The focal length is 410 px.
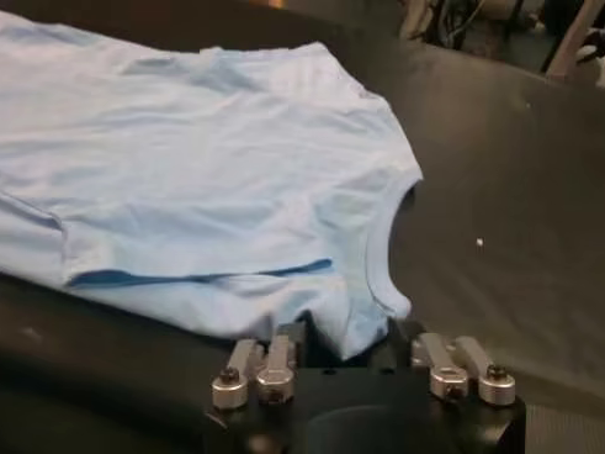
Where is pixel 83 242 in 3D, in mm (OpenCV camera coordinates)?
(-147, 10, 281)

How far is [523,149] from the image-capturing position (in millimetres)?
432

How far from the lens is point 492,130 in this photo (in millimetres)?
453

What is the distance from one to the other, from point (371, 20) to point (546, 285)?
3.114 meters

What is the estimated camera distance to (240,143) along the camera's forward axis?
38.2 cm

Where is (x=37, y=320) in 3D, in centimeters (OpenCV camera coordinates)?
(-16.2, 5.7, 25.7)

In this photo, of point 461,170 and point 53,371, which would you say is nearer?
point 53,371

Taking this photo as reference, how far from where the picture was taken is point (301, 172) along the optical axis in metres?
0.345

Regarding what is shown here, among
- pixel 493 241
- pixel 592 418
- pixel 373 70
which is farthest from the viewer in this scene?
pixel 373 70

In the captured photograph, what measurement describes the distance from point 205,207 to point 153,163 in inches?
3.13

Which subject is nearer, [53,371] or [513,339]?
[53,371]

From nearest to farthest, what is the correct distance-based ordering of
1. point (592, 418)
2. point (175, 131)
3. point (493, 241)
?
1. point (592, 418)
2. point (493, 241)
3. point (175, 131)

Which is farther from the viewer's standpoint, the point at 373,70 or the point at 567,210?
the point at 373,70

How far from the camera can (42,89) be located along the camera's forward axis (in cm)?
40.1

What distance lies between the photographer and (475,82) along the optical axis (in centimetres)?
52.8

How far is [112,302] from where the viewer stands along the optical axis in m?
0.265

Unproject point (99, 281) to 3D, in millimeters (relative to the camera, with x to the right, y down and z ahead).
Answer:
(-133, 36, 274)

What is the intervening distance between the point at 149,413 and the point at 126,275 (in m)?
0.091

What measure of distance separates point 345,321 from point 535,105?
0.428 metres

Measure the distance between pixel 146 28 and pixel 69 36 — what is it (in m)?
0.098

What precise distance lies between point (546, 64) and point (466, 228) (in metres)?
2.277

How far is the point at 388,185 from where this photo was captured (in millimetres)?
343

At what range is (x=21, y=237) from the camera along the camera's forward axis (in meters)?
0.288
